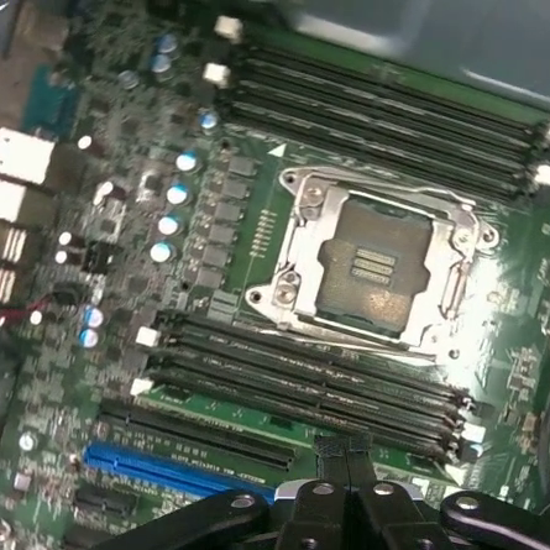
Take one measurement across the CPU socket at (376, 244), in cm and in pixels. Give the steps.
True size ≈ 7.4 cm
Opposite edges: (356, 346), (389, 183)
Size in pixels = sqrt((389 - 356)^2 + (346 - 183)^2) = 166 px
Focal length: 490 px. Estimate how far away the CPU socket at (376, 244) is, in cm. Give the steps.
Distance from the camera = focal length * true size / size in pixels = 490 * 7.4 / 166 = 21.8 cm
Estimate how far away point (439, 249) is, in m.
0.216
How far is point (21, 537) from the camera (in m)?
0.222
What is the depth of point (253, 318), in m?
0.220
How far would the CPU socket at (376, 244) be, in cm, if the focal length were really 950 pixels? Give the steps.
Distance from the camera = focal length * true size / size in pixels = 950 * 7.4 / 166 = 42.3 cm
